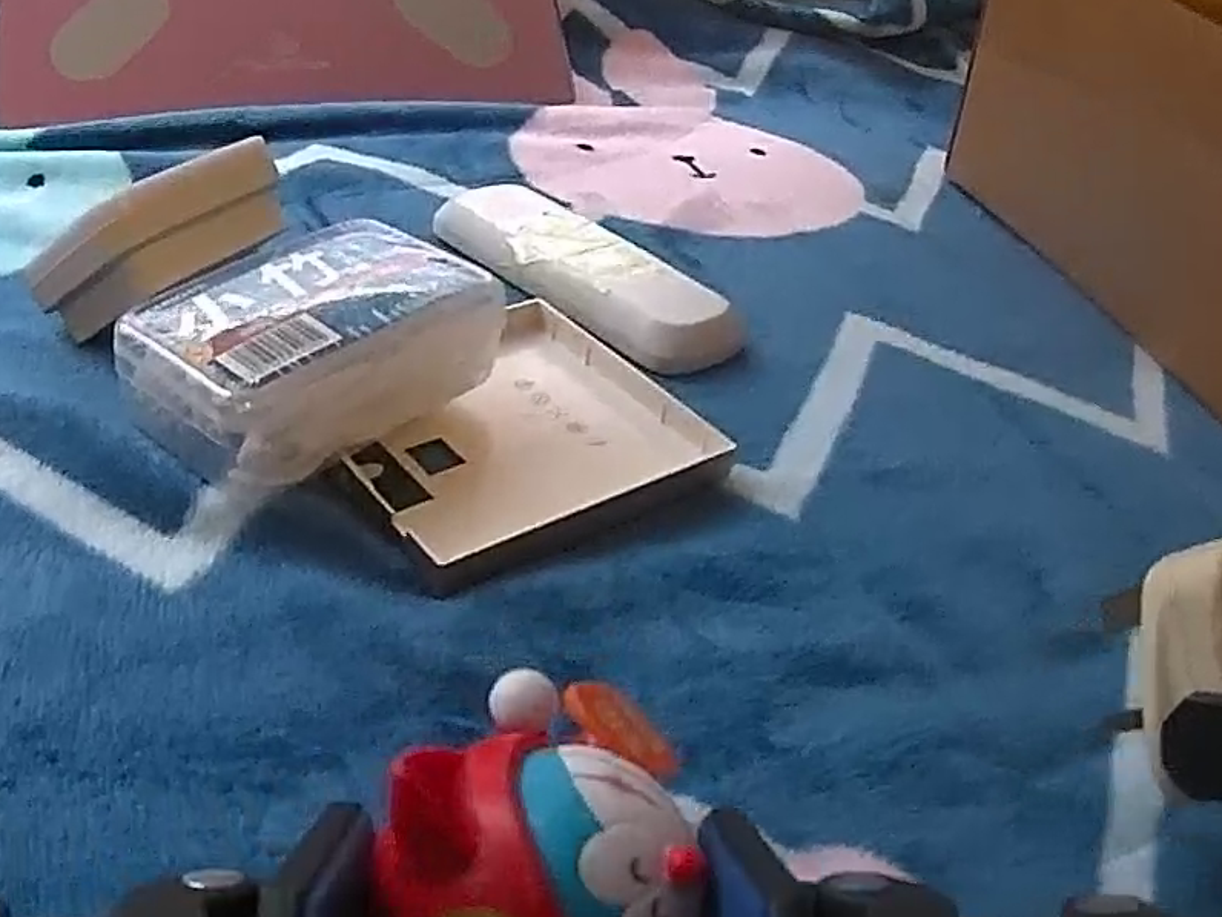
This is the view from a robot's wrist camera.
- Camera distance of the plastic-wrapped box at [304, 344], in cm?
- Maybe 25.1 cm.
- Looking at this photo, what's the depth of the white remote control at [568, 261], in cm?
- Approximately 34.6 cm.
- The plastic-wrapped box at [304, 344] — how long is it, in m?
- Approximately 0.089 m.
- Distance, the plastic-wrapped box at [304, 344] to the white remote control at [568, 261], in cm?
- Around 12.0 cm, point to point.
